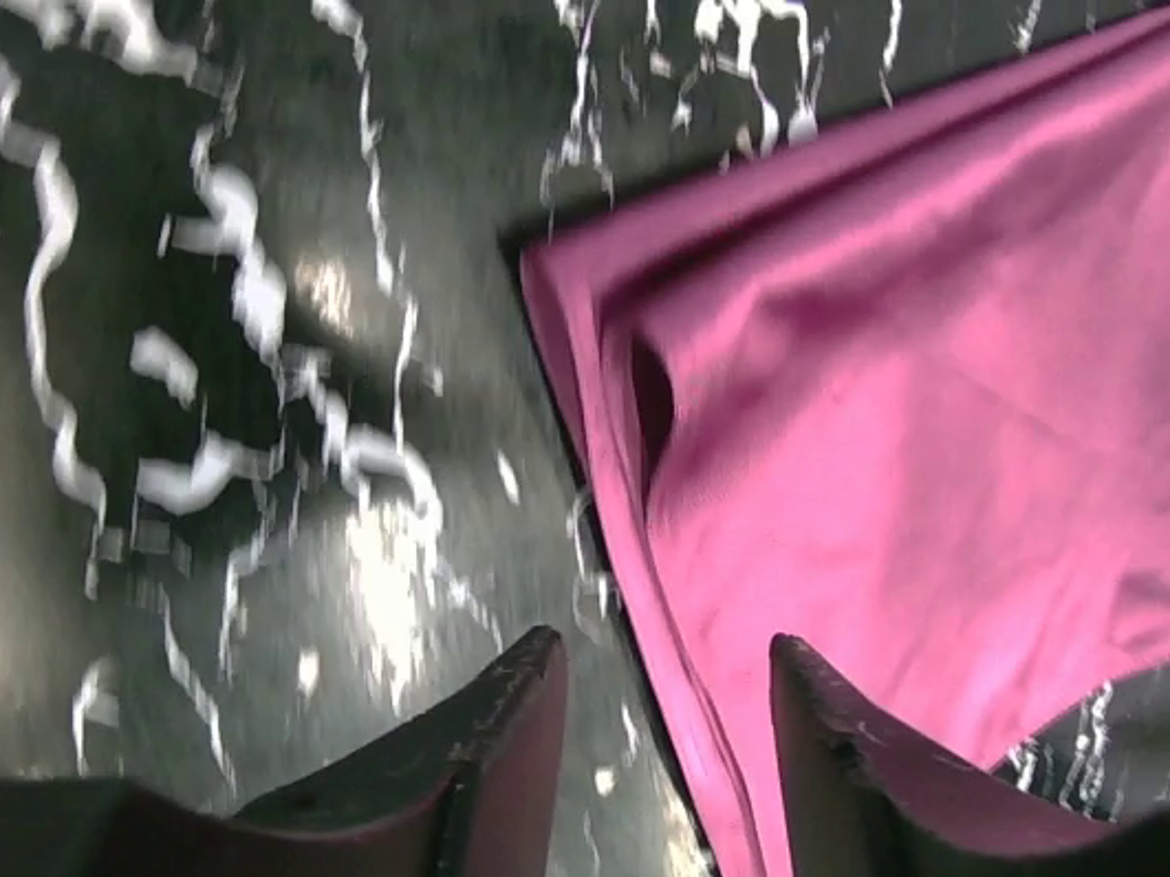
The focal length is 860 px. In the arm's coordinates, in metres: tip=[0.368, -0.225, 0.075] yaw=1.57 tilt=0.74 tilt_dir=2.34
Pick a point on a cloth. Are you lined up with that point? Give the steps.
Cloth: at (880, 375)
Where the gripper would land if lowered straight down: (521, 532)
Offset right in the picture ≈ 0.108 m
Offset up in the picture ≈ 0.027 m
Picture right, in the arm's axes = (cos(yaw), sin(yaw)) = (cos(1.57), sin(1.57)) = (0.001, 1.000)
Picture up, in the arm's axes = (-sin(yaw), cos(yaw)) = (-1.000, 0.001)
Move = offset right · picture right + offset up · picture up = 0.108 · (0.001, 1.000) + 0.027 · (-1.000, 0.001) = (-0.027, 0.108) m
New position = tip + move = (0.368, -0.225) + (-0.027, 0.108) = (0.341, -0.117) m
Length of the move = √((-0.027)² + 0.108²) = 0.111 m
Lined up (within 0.02 m)? 0.111 ≥ 0.02, so no
